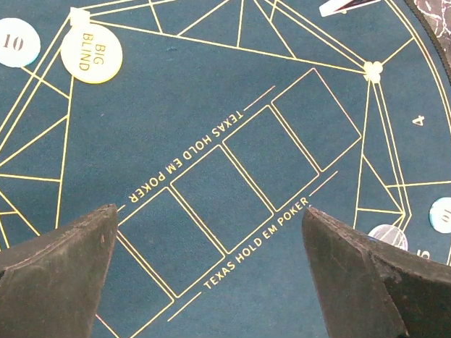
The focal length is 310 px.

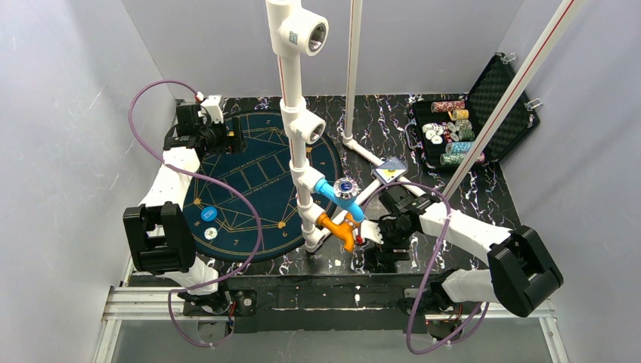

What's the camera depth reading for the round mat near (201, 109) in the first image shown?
0.29 m
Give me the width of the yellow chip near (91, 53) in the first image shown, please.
0.05 m
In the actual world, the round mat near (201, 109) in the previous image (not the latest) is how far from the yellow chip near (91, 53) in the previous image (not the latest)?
0.11 m
